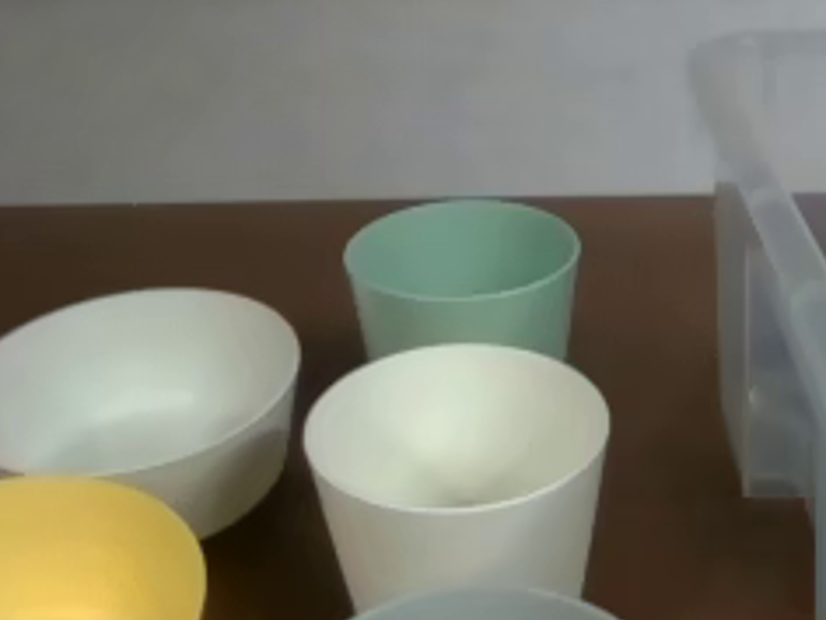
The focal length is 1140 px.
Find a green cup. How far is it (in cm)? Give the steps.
Location: (460, 267)
Opposite edges: (351, 280), (572, 280)
Apparent size = 572 - 351 = 221 px
Actual size ≈ 7.6 cm
Distance from the camera = focal length · actual size / apparent size = 1140 · 7.6 / 221 = 39.2 cm
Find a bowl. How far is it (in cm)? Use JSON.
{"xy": [1, 604], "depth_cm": 34.3}
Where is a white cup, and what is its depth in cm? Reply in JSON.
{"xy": [453, 436], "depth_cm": 33.1}
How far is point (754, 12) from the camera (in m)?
0.577
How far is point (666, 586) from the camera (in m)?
0.358
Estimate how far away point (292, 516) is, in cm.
39.6
